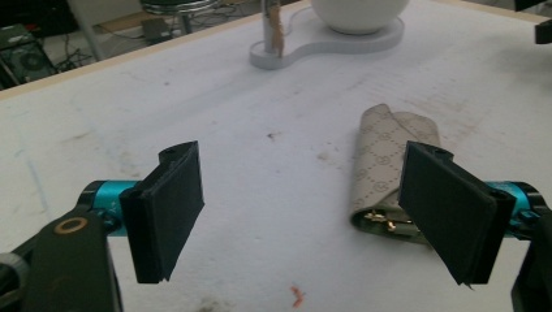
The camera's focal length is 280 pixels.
the point at <284, 161> z distance from camera (cm):
23
sensor-to-point at <456, 42> distance (cm):
40
larger camera distance the point at <283, 61> or the point at <405, 265>:
point at <283, 61>
the point at <445, 108>/the point at <311, 239> closer to camera:
point at <311, 239>
